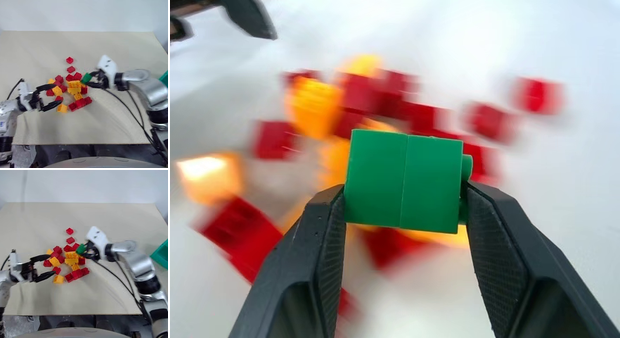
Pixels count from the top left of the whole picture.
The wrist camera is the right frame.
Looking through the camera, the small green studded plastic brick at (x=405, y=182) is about 9 centimetres away.
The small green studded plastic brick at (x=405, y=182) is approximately 4 centimetres in width.
